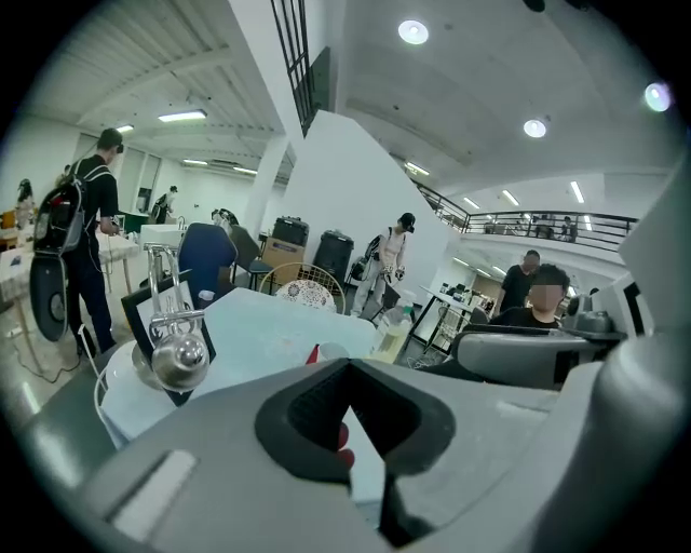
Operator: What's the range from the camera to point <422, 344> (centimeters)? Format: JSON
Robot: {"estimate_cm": 215.3}
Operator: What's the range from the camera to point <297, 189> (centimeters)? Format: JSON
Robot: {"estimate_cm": 285.8}
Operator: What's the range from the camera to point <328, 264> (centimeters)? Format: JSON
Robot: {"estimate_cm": 269.0}
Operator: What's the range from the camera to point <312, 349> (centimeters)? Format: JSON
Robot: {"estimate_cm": 44.1}
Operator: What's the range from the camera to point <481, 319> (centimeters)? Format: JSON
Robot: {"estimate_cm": 126.9}
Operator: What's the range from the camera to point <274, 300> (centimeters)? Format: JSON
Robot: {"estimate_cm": 63.1}
